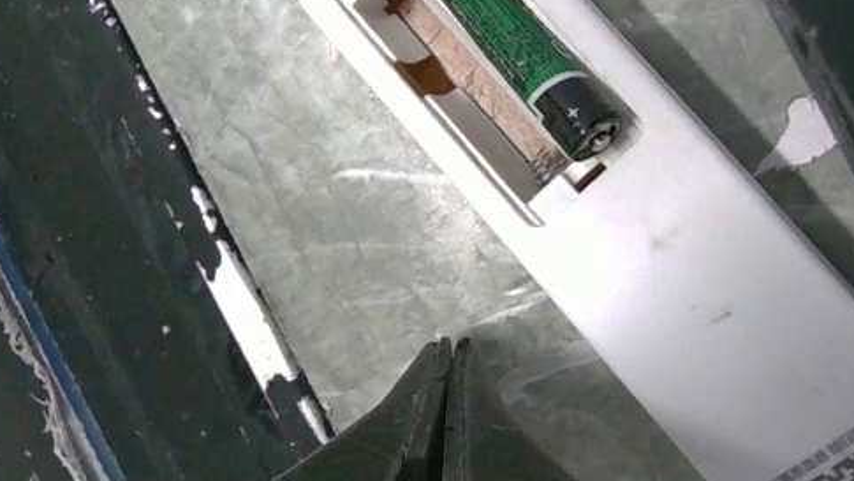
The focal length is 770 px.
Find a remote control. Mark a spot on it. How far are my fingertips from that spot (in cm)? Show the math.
Where the fingertips would meet: pixel (450, 362), depth ≈ 14.9 cm
Remote control: pixel (706, 259), depth ≈ 11.5 cm
Forward = object depth - fingertip depth = 11.5 - 14.9 = -3.4 cm
Right of the fingertips ≈ 4.0 cm
Down from the fingertips ≈ -2.0 cm
Total distance = sqrt(forward^2 + right^2 + down^2) = sqrt((-3.4)^2 + 4.0^2 + (-2.0)^2) = 5.6 cm
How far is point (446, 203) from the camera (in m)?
0.151
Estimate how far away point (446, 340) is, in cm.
14.5
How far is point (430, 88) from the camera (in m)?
0.133
